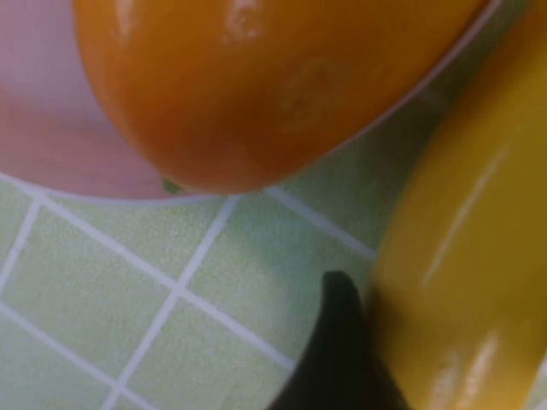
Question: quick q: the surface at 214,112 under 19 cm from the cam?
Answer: Yes.

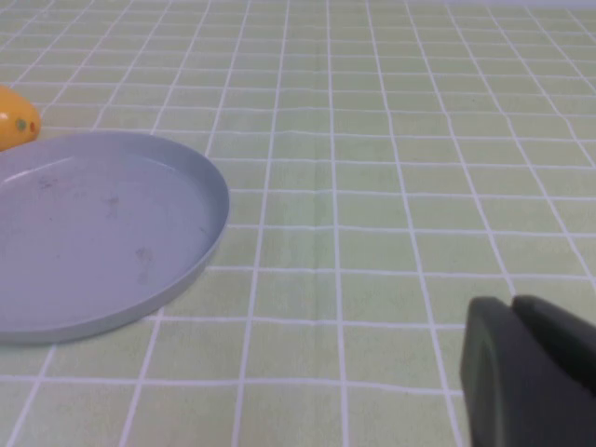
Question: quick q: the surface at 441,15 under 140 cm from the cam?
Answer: Yes.

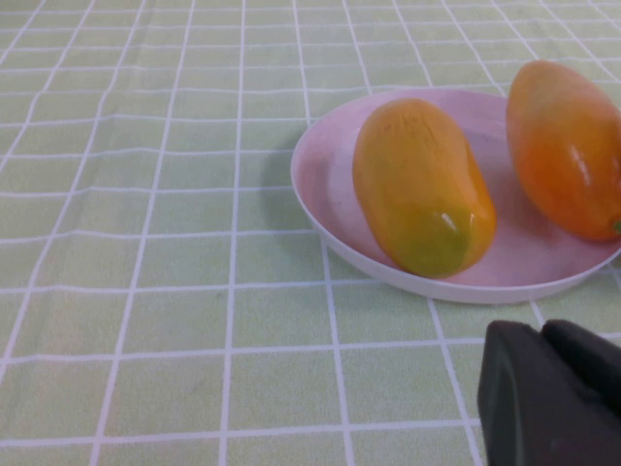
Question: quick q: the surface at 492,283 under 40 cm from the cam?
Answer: Yes.

